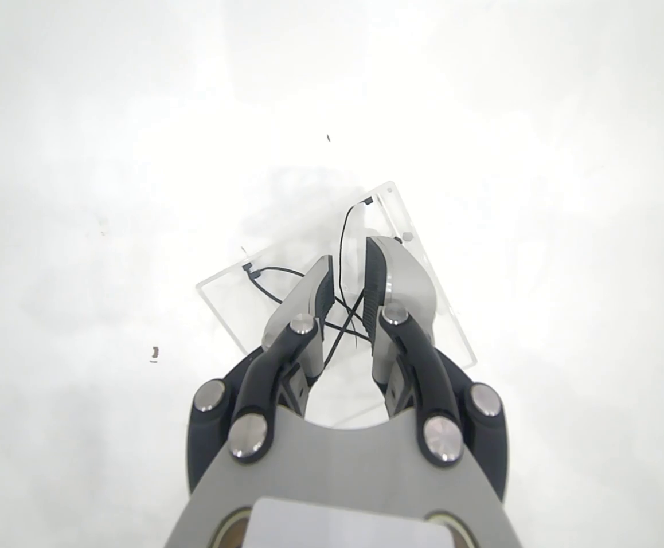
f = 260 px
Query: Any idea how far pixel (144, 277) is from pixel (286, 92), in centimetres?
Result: 13.3
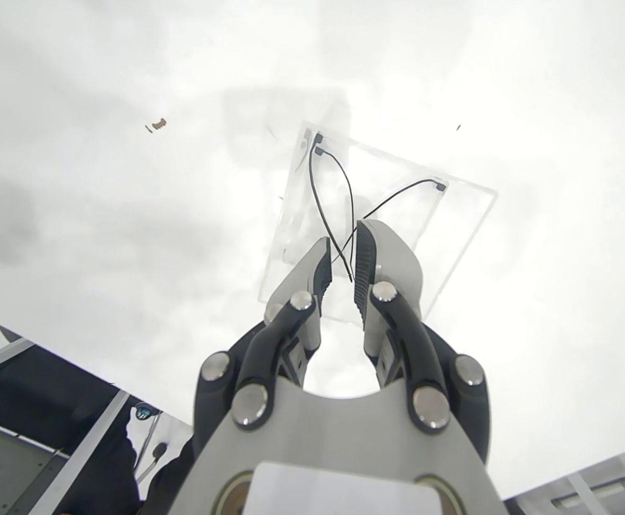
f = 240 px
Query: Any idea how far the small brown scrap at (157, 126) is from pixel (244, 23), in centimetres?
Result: 7.1
